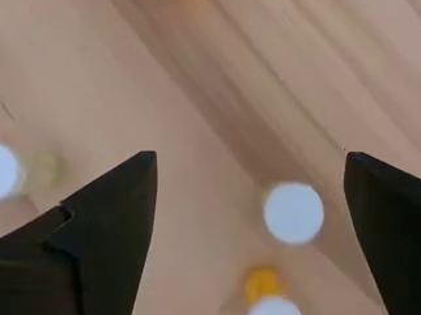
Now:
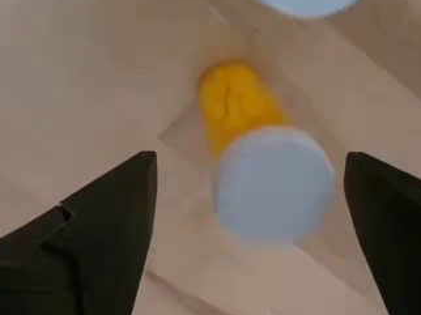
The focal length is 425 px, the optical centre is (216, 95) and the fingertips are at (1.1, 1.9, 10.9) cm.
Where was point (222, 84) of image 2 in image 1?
[257, 280]
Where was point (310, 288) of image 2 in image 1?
out of view
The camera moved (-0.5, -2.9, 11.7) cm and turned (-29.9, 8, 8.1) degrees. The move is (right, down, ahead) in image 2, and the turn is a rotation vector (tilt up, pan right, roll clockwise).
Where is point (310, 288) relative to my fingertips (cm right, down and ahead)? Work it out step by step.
In image 1: out of view, so can't triangulate
Estimated depth ≈ 18.0 cm
Right of the camera = (x - centre x) · depth / focal length = (310 - 216) · 18.0 / 425 = 4.0 cm
Down from the camera = (y - centre y) · depth / focal length = (288 - 95) · 18.0 / 425 = 8.2 cm
From the fingertips = (right, down, depth) - fingertips = (4.0, 8.2, 18.0) - (1.1, 1.9, 10.9) = (2.9, 6.3, 7.1) cm
Between the fingers? no
